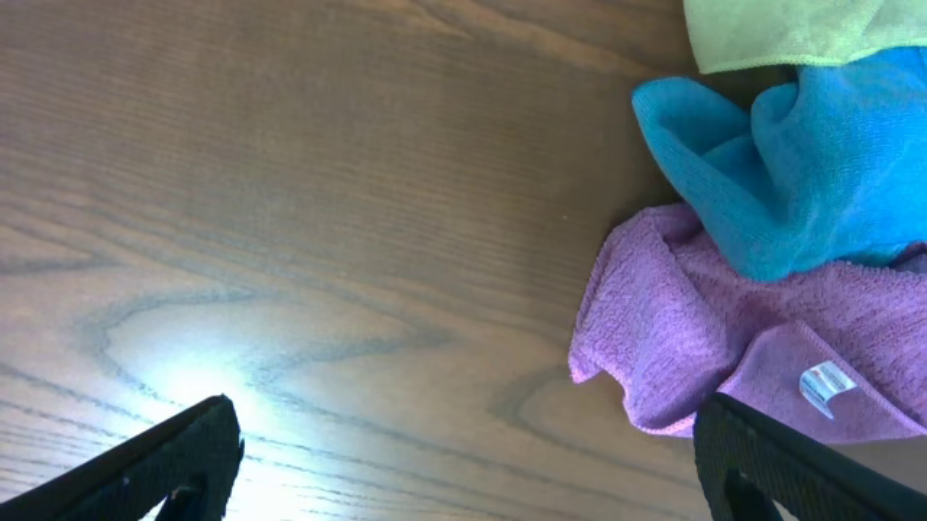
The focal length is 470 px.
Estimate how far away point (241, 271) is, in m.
0.268
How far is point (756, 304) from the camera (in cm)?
28.9
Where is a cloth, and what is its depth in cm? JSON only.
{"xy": [800, 178], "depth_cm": 23.2}
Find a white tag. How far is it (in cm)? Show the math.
Location: (826, 382)
Endpoints: (811, 402), (842, 371)
Size in pixels = √((842 − 811)² + (402 − 371)²) = 44 px
True size ≈ 2.5 cm
Depth = focal length × true size ÷ size in pixels = 470 × 2.5 ÷ 44 = 26.7 cm
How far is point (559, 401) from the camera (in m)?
0.281
